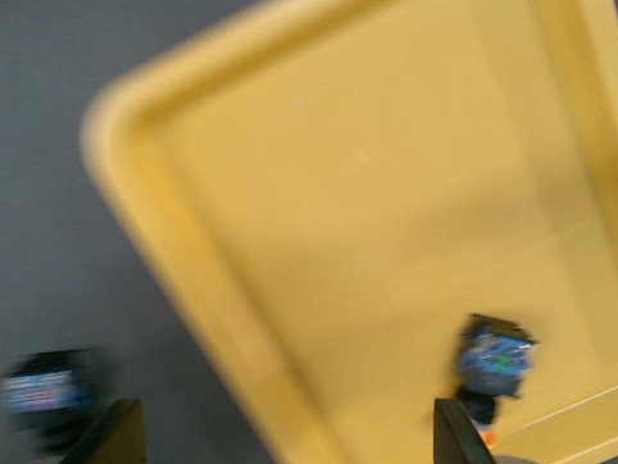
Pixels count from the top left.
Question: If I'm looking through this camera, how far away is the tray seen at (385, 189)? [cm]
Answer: 28.9 cm

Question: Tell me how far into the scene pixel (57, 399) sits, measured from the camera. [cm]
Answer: 29.8 cm

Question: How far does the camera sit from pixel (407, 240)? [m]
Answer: 0.298 m

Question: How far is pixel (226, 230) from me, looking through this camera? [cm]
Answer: 29.3 cm

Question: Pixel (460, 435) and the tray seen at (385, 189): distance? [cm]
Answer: 18.2 cm

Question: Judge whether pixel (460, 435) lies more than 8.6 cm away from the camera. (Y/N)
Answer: Y

